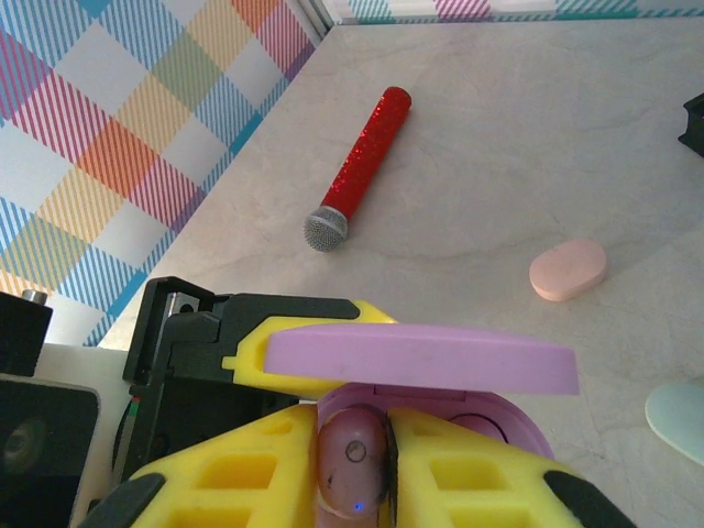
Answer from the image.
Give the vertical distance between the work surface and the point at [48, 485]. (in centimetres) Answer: Its height is 31.7 centimetres.
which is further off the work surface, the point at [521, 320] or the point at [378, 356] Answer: The point at [378, 356] is higher.
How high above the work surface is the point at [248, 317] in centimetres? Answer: It's 28.8 centimetres up.
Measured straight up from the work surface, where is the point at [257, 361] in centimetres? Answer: Its height is 28.5 centimetres.
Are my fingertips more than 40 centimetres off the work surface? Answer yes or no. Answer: No.
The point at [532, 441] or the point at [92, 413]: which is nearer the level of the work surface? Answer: The point at [532, 441] is lower.
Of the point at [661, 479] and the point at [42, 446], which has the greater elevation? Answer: It's the point at [42, 446].
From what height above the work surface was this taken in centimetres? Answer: The camera is at 37.3 centimetres.
